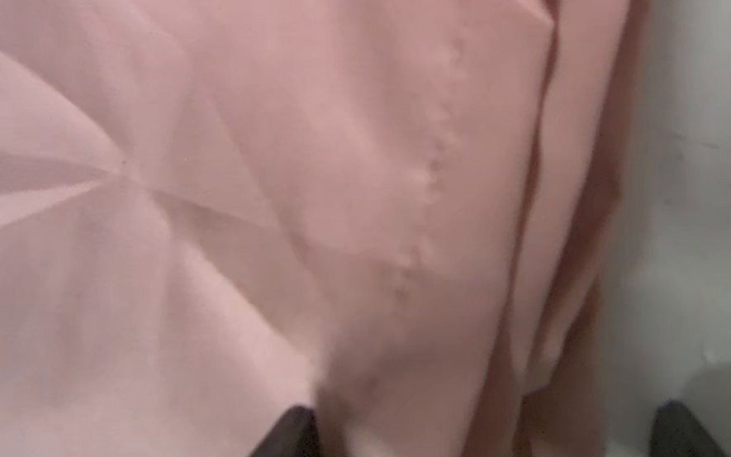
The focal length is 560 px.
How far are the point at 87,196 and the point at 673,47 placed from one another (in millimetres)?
128

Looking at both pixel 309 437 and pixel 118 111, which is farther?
pixel 118 111

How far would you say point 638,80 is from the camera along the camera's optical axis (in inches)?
3.36

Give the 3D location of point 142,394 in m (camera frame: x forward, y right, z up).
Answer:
(0.137, -0.044, -0.030)

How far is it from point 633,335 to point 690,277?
0.57 inches

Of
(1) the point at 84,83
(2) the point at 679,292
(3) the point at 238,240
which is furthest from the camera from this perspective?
(1) the point at 84,83

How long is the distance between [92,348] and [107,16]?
2.69 inches

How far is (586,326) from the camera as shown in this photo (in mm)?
101

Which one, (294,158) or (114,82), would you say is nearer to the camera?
(294,158)

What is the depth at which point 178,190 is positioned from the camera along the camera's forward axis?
0.125 metres

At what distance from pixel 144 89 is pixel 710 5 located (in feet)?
0.372

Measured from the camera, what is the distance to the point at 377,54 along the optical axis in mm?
94

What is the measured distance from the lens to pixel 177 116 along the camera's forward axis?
123 millimetres

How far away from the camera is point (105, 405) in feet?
0.473

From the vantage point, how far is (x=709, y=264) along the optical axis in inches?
3.36

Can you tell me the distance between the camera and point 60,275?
15.0 centimetres

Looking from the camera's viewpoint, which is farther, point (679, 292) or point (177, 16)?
point (177, 16)

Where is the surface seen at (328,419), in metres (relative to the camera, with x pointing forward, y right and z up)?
(0.119, -0.006, -0.033)

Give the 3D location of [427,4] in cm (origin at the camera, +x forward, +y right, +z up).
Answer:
(8.8, 1.0, 3.5)

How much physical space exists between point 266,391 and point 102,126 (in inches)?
2.58

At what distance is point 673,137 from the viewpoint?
0.085m

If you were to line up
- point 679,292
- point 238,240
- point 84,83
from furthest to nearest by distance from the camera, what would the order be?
1. point 84,83
2. point 238,240
3. point 679,292

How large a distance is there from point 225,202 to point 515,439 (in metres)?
0.069
